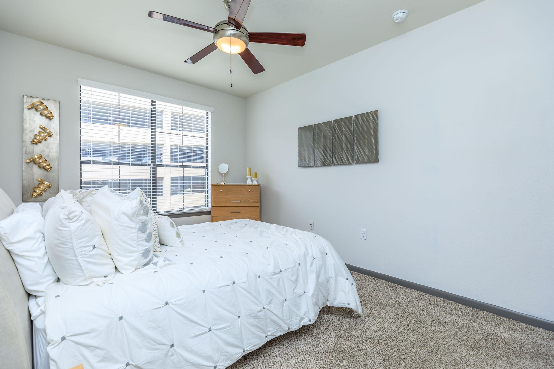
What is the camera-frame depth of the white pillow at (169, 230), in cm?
175.2
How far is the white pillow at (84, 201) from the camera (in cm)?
160.5
